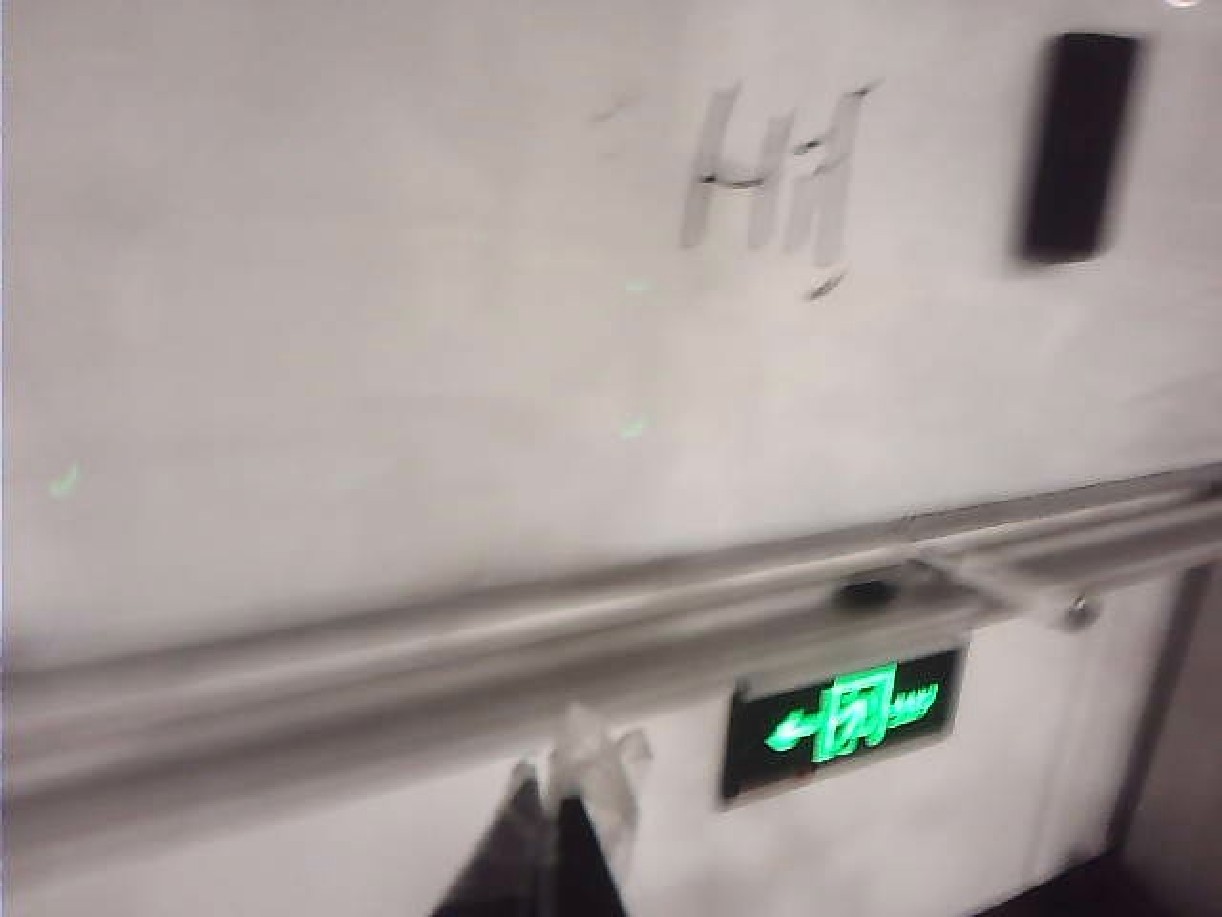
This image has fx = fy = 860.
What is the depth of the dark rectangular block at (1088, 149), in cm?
46.8
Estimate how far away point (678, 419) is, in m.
0.456
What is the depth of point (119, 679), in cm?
35.5
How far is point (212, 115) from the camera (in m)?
0.307
